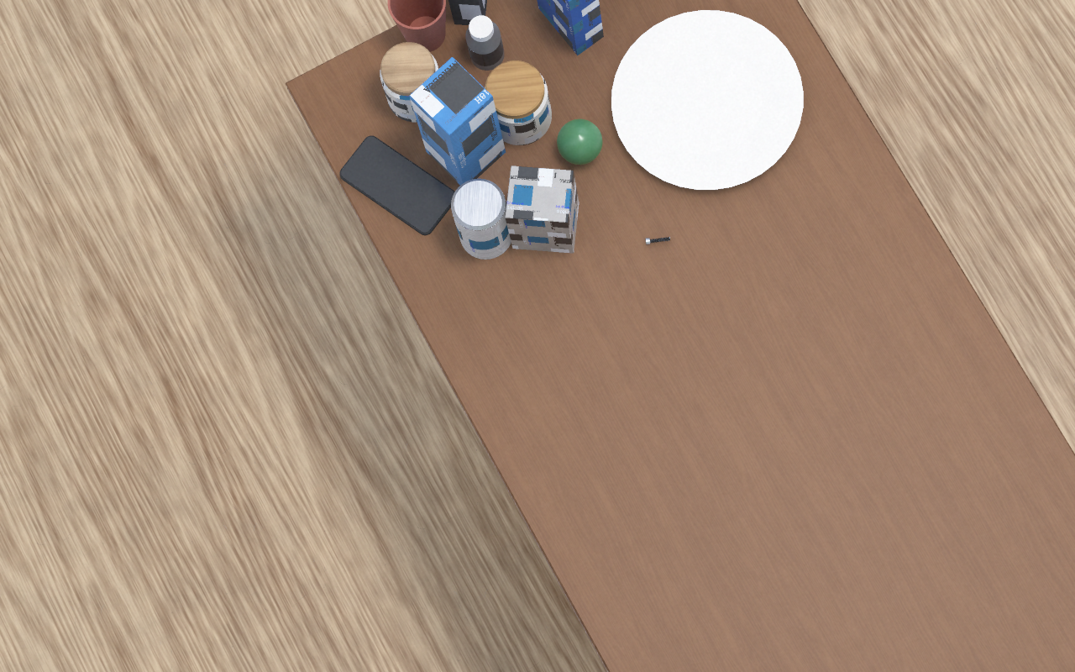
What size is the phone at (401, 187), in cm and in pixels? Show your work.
Real size ≈ 14.2 cm
Endpoints: (352, 153), (443, 216)
Size in pixels = √((443 - 352)² + (216 - 153)²) = 111 px
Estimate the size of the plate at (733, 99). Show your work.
Real size ≈ 23.7 cm
Endpoints: (611, 99), (802, 99)
Size in pixels = 802 - 611 = 191 px
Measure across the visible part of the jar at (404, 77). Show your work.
Real size ≈ 9.3 cm
Endpoints: (391, 110), (418, 44)
Size in pixels = √((418 - 391)² + (110 - 44)²) = 71 px
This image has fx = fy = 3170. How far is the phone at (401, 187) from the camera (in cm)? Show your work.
Depth = focal length × real size / size in pixels = 3170 × 14.2 / 111 = 405.5 cm
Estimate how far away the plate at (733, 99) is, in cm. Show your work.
Depth = focal length × real size / size in pixels = 3170 × 23.7 / 191 = 393.3 cm
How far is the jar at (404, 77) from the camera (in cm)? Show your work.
Depth = focal length × real size / size in pixels = 3170 × 9.3 / 71 = 415.2 cm
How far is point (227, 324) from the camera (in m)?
4.577
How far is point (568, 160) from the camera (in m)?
3.925
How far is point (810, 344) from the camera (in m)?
3.869
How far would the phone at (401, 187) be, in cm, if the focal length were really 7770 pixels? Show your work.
Depth = focal length × real size / size in pixels = 7770 × 14.2 / 111 = 994.0 cm
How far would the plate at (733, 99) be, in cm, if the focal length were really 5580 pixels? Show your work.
Depth = focal length × real size / size in pixels = 5580 × 23.7 / 191 = 692.4 cm
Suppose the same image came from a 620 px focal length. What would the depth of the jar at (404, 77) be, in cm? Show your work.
Depth = focal length × real size / size in pixels = 620 × 9.3 / 71 = 81.2 cm
